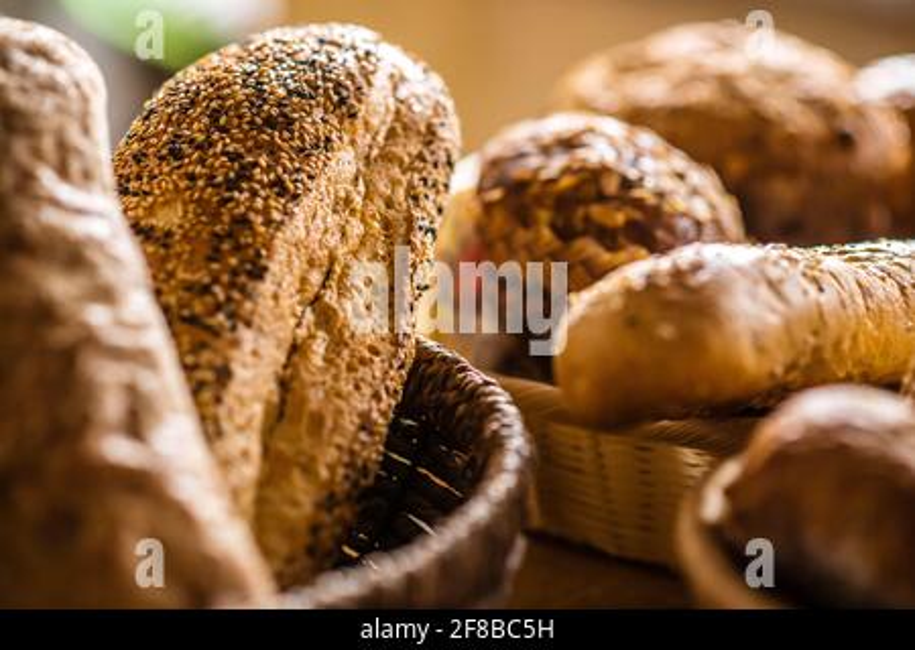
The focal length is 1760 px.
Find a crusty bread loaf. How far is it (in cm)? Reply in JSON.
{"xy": [291, 261], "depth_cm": 60.7}
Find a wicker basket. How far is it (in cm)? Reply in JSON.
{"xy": [438, 498], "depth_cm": 62.7}
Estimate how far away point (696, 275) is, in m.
0.590
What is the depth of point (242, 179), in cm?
61.6
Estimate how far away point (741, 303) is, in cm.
58.4
